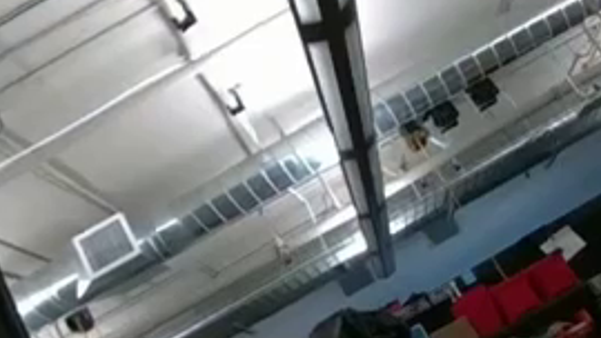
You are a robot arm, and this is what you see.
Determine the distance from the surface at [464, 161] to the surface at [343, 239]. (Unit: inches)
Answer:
38 in
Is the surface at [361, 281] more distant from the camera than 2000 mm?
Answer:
yes
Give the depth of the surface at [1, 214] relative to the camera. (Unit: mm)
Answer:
3353 mm
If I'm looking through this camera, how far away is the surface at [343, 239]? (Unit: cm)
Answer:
494 cm
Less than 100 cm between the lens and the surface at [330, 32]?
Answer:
no
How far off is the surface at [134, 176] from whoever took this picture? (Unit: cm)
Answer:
365 cm
